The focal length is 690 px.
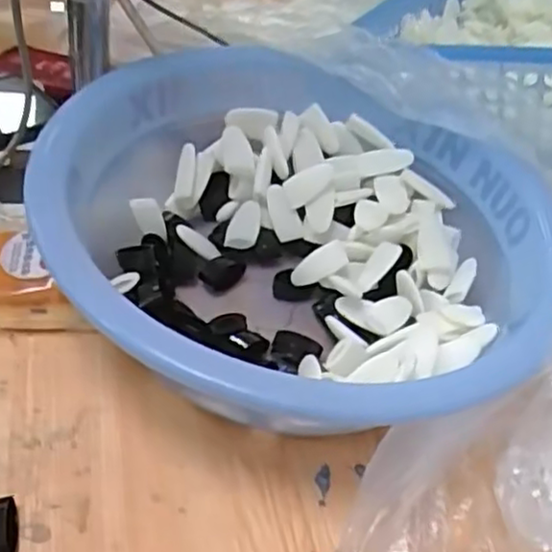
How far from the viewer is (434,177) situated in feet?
1.844

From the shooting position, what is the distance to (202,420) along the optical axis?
0.440 metres

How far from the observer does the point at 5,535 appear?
35.8 cm

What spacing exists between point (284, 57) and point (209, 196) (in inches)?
4.91

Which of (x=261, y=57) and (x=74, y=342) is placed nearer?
(x=74, y=342)

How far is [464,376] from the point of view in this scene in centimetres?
36.2

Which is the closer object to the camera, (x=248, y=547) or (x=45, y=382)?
(x=248, y=547)

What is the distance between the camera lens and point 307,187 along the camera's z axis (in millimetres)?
545

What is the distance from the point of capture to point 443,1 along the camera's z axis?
0.839 meters

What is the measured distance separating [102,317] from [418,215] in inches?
11.27

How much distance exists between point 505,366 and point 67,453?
0.849 ft

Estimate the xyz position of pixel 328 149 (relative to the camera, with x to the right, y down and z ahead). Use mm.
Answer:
(45, -108, 597)

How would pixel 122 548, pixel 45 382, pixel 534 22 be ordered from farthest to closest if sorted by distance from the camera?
pixel 534 22
pixel 45 382
pixel 122 548

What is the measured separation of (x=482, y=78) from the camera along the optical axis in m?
0.550

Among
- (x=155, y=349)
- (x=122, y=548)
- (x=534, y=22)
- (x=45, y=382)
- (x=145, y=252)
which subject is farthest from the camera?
(x=534, y=22)

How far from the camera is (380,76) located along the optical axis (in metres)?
0.550

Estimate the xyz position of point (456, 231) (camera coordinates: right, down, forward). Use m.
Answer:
(0.142, -0.034, 0.543)

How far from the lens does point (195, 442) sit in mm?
428

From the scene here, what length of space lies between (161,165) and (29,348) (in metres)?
0.197

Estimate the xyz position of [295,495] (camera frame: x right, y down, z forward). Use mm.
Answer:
(12, 134, 412)

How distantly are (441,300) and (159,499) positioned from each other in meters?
0.245

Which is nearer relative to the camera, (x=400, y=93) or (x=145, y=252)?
(x=145, y=252)

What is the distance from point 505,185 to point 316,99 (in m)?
0.171
